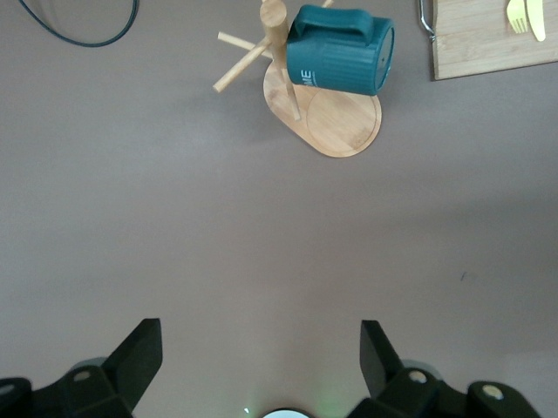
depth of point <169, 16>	577 mm
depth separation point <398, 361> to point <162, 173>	514 mm
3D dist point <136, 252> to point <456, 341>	652 mm
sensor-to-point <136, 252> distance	662 mm
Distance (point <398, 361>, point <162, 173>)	590 mm
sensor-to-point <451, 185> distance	603 mm
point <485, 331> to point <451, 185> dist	299 mm
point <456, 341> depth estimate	658 mm
